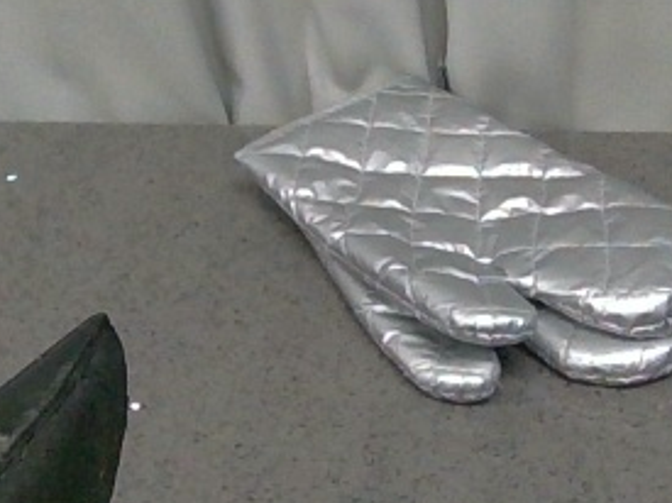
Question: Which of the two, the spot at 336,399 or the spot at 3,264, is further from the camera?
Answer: spot at 3,264

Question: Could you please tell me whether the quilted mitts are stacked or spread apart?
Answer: The quilted mitts are stacked, with one lying on top of the other.

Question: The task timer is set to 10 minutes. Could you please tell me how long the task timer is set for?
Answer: 10 minutes

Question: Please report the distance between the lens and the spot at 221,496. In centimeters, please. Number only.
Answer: 44.3

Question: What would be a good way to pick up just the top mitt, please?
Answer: Pinch its fabric gently and lift

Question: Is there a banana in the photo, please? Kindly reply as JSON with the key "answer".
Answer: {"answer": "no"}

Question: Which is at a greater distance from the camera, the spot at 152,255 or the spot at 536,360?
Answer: spot at 152,255

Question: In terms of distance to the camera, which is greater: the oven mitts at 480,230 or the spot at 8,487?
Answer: oven mitts at 480,230

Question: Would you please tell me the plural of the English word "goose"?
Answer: Geese

